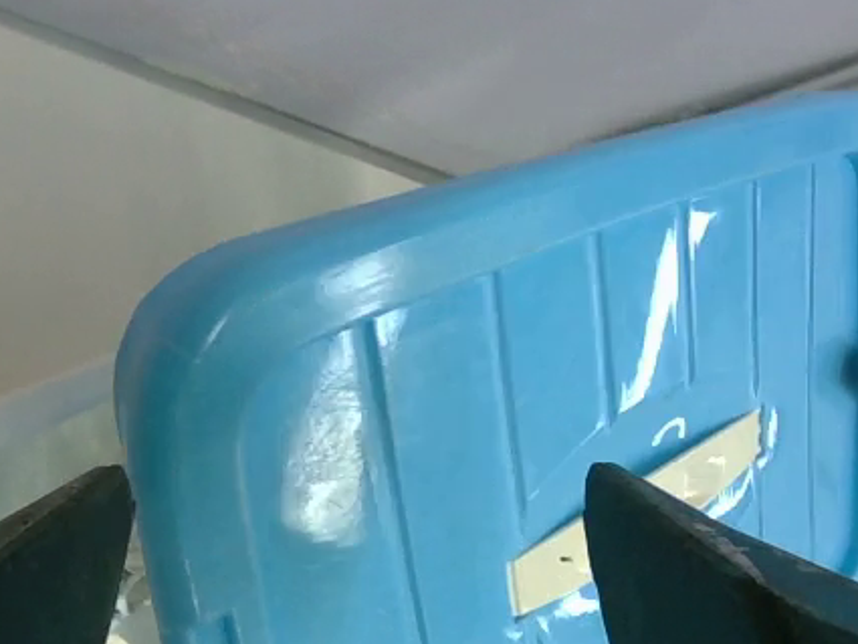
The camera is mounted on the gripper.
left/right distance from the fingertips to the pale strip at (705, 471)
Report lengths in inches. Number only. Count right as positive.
4.7

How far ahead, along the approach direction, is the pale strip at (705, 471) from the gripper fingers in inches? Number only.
2.6

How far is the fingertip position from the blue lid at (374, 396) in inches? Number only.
1.5

